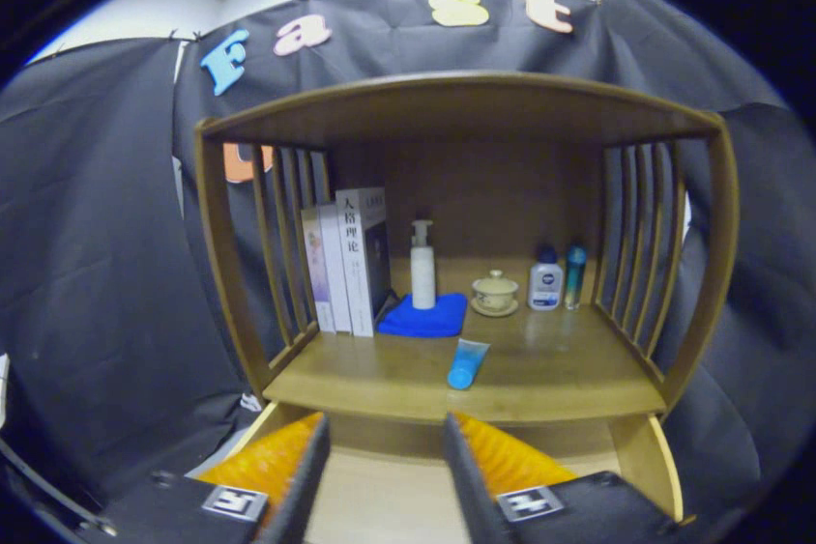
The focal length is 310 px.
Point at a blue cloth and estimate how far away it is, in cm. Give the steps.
Pixel: (434, 322)
Edges: (386, 315), (464, 315)
Apparent span = 464 - 386 = 78 px
Real span ≈ 13.5 cm
Depth = focal length × real span / apparent span = 310 × 13.5 / 78 = 53.7 cm
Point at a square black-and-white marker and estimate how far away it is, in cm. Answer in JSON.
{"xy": [528, 503], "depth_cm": 5.6}
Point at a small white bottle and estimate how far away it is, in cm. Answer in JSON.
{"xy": [545, 272], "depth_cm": 52.1}
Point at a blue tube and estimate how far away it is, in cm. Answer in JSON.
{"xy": [468, 358], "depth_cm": 39.6}
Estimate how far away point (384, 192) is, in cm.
56.2
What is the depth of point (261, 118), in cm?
26.4
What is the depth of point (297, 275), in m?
0.497
